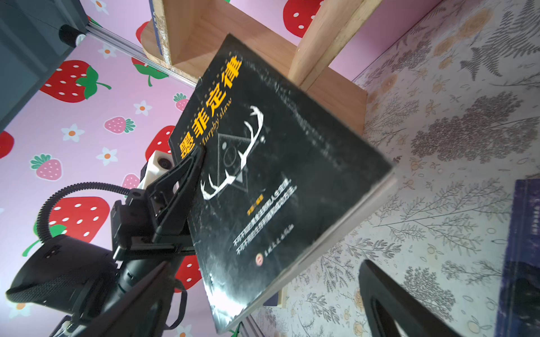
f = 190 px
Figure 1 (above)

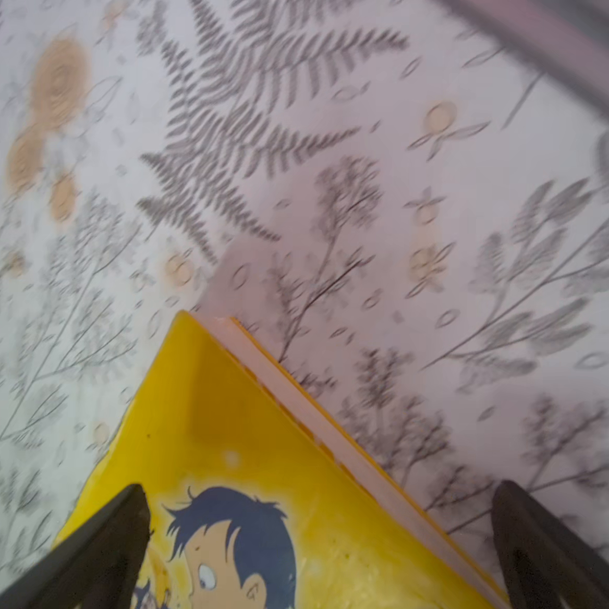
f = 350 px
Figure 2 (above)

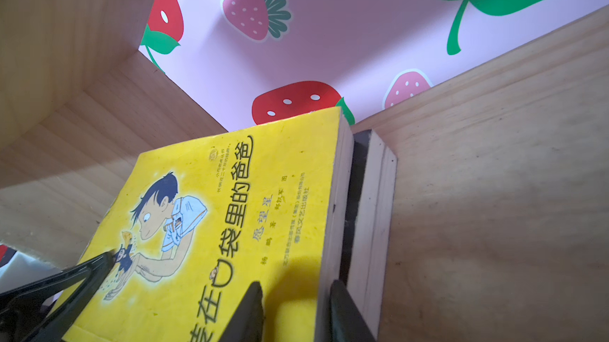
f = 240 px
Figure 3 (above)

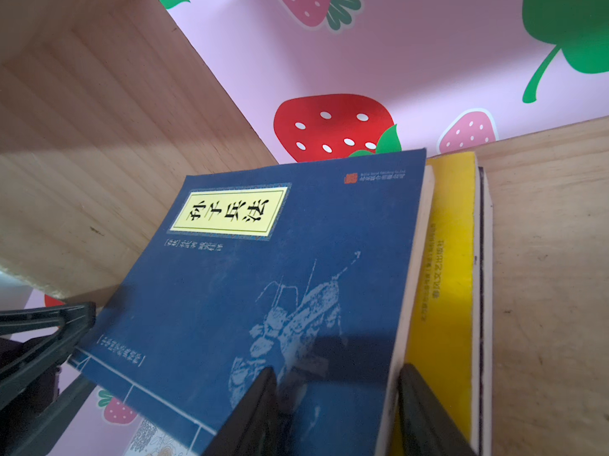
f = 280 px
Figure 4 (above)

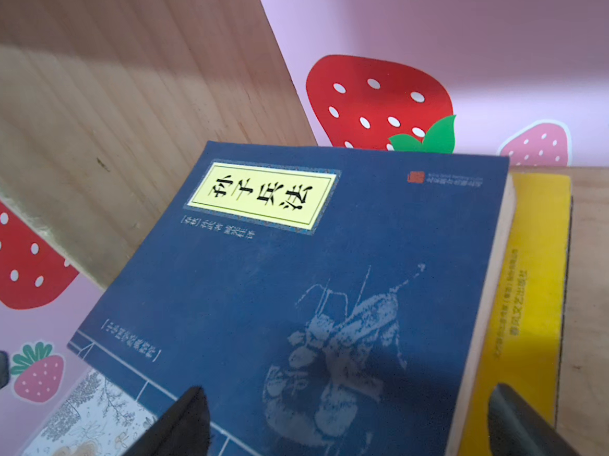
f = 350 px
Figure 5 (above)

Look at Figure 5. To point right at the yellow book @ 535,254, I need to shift 8 centimetres to the right and 1 centimetre up.
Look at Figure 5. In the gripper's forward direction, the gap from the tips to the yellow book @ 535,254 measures 6 centimetres.
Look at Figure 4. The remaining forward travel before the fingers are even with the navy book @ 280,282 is 4 centimetres.
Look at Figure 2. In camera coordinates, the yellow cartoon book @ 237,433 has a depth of 11 centimetres.
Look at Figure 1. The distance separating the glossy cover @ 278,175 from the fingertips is 5 centimetres.
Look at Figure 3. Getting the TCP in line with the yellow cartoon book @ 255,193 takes 2 centimetres to the left and 2 centimetres up.
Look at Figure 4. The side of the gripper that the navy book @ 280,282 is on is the left.
